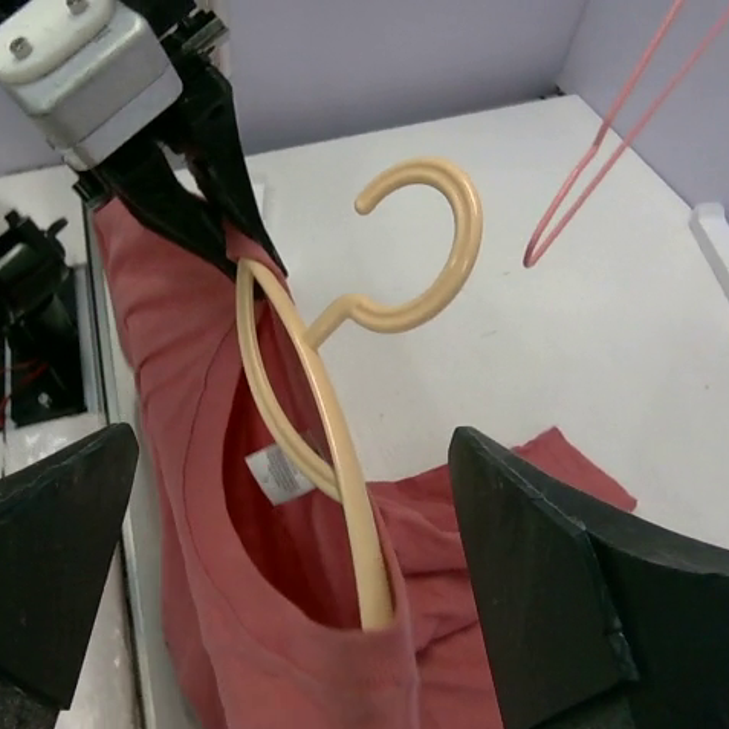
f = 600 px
Left/right offset of the t-shirt @ (271, 650) with respect to the end effector? No need to be exact. -> Roughly 1 cm left for the t-shirt @ (271, 650).
